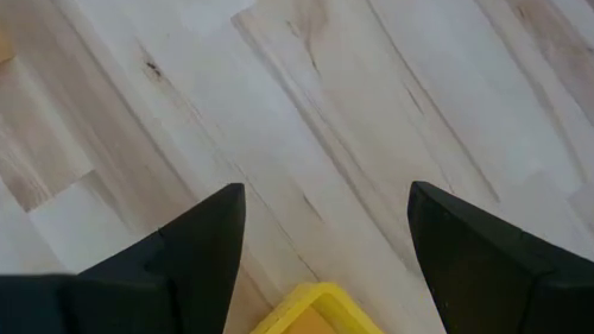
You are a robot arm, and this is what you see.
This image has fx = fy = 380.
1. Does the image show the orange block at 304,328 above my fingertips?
no
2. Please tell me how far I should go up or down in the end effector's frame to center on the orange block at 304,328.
11.5 cm down
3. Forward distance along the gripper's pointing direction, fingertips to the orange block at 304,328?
6.1 cm
